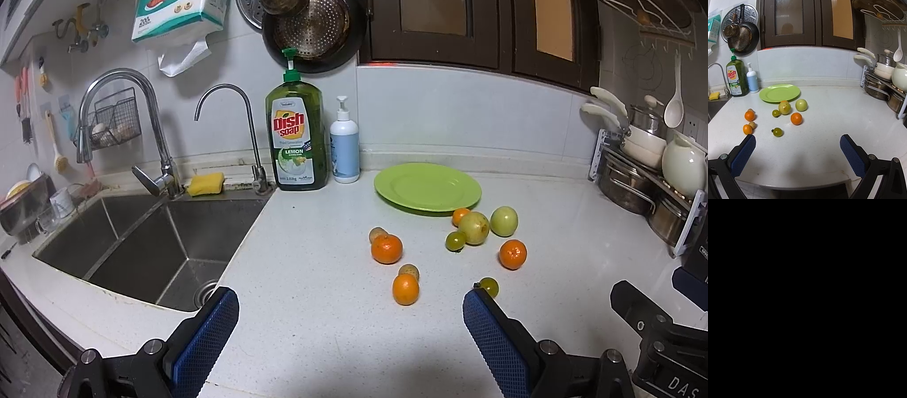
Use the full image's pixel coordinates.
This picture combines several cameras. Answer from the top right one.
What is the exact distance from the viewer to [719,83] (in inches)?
22.57

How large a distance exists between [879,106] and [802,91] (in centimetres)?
45.8

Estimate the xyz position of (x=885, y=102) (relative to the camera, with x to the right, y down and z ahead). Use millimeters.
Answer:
(499, 14, 513)

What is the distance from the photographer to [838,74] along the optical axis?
667mm

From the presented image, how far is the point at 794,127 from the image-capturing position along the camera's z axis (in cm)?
33.4

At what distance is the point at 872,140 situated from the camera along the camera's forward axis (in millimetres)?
278

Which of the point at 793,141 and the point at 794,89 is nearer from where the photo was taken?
the point at 793,141

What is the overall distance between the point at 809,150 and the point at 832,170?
8.4cm

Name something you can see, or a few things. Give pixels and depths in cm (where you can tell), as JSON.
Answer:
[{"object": "green plate", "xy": [780, 92], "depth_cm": 55.9}, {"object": "pot rack", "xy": [897, 91]}]

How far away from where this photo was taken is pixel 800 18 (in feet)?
1.74

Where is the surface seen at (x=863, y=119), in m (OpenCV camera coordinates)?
(0.235, 0.079, 0.376)

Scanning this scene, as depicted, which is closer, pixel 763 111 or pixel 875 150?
pixel 875 150

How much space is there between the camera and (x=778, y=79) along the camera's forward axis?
63.4 centimetres

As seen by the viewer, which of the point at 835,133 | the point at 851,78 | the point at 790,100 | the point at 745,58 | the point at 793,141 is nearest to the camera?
the point at 793,141

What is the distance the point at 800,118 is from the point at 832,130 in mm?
113

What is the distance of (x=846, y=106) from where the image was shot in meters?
0.46

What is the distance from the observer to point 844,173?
7.47 inches

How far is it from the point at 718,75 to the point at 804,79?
25.97 inches
